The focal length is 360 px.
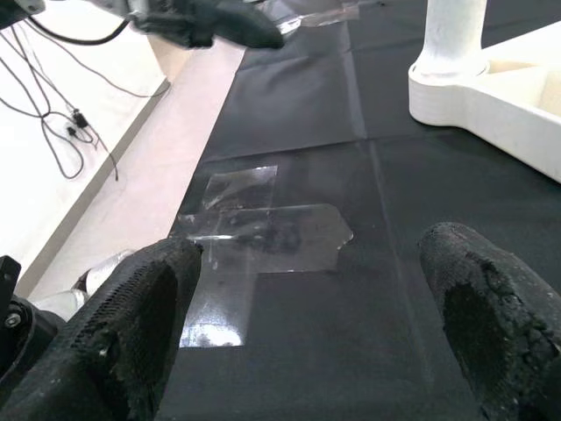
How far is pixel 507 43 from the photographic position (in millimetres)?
314

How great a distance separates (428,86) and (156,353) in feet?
1.110

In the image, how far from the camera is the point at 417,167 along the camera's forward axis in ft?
1.051

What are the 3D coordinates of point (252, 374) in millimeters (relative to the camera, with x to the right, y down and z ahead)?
(-18, 107, 226)

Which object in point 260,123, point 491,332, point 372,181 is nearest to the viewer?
point 491,332

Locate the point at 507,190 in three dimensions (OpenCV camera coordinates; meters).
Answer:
(0.179, -0.013, 0.281)

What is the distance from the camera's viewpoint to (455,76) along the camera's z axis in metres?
0.324

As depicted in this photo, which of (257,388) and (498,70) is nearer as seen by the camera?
(257,388)

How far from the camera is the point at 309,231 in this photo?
0.298 metres

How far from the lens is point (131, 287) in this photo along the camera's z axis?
0.226 ft

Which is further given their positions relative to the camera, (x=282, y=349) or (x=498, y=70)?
(x=498, y=70)

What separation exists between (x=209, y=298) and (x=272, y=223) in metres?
0.084

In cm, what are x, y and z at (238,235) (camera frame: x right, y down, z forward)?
(-3.7, 2.5, 31.2)

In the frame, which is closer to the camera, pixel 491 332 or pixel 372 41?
pixel 491 332

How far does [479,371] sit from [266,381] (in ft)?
0.577

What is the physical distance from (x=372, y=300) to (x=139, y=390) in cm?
20.0

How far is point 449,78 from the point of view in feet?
1.070

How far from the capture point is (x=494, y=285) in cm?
6.8

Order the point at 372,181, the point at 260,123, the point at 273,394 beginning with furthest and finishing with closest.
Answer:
1. the point at 260,123
2. the point at 372,181
3. the point at 273,394

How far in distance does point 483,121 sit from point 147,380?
33.6 cm

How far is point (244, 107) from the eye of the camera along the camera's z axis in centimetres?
46.5

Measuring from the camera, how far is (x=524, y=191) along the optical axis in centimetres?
27.7

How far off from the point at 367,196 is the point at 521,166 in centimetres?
12.9
